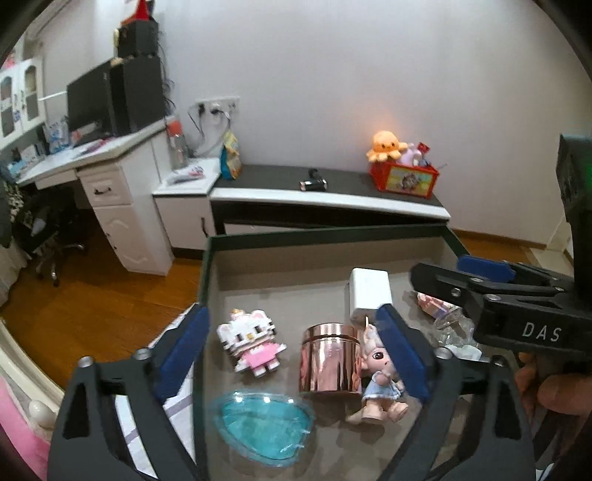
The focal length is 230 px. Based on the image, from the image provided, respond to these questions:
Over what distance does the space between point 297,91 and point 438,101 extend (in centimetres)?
79.6

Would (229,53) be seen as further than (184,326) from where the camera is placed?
Yes

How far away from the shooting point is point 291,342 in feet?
0.62

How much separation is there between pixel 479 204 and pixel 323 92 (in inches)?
55.13

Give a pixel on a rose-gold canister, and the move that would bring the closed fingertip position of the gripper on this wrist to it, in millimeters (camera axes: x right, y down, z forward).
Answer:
(329, 359), offset (26, 42, 6)

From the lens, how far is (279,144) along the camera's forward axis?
1.15m

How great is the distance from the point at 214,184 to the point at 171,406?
1000 millimetres

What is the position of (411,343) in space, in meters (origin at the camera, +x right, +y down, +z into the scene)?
(0.047, 0.039, 0.073)

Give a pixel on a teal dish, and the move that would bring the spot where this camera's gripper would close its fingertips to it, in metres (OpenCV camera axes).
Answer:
(262, 425), offset (-0.020, 0.097, -0.005)

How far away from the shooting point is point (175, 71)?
843 mm

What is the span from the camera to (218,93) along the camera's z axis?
37.61 inches

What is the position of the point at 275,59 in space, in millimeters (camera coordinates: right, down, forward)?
(-71, -893, 841)

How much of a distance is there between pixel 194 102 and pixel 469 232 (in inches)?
84.95

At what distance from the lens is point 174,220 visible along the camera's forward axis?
1.03 metres

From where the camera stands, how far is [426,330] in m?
0.19

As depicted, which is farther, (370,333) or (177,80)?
(177,80)

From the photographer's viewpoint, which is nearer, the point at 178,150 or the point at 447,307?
the point at 447,307

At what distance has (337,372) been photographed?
128 millimetres

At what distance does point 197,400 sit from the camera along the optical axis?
10.5cm
